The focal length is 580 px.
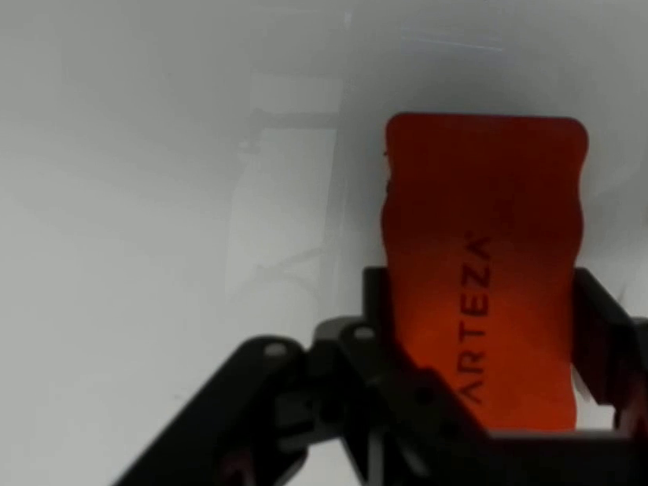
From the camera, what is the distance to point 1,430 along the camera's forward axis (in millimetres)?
210

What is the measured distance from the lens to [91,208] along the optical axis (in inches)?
7.80

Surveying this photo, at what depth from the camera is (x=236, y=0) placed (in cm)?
18.5

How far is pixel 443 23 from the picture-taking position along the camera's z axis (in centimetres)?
17.5

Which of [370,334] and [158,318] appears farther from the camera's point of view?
[158,318]

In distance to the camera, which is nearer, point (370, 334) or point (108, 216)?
point (370, 334)

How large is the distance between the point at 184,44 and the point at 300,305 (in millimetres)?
92

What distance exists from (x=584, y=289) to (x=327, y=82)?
9.8cm

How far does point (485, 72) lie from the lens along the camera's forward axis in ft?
0.568

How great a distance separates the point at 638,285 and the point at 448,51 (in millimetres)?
93

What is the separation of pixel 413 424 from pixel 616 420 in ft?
0.200

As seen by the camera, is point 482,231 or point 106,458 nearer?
point 482,231

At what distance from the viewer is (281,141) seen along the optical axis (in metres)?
0.186

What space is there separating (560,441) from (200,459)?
57 millimetres

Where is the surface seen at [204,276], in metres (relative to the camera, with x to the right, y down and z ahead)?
(-0.039, 0.011, 0.193)

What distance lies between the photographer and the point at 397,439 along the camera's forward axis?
8.9 centimetres

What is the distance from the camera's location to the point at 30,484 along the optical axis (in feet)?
0.686

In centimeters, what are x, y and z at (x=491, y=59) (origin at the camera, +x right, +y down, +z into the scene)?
(5.1, -5.6, 17.3)

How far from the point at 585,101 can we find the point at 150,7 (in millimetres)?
140

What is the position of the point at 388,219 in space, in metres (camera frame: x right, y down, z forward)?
(0.017, -0.006, 0.149)

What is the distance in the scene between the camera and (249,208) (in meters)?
0.189
